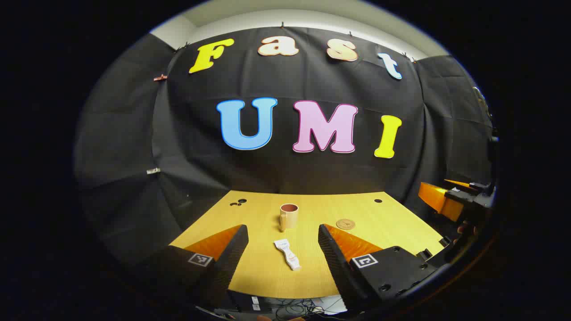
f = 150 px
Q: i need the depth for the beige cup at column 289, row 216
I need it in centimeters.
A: That's 54.1 cm.
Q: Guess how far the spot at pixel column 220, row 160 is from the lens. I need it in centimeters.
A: I'd estimate 80.7 cm.
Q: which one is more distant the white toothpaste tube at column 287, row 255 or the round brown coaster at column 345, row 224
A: The round brown coaster is more distant.
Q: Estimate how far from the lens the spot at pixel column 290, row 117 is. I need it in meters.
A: I'd estimate 0.712 m.
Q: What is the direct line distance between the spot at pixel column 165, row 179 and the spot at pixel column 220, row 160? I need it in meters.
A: About 0.397 m apart.
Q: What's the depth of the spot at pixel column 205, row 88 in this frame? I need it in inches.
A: 25.8 in from the camera.
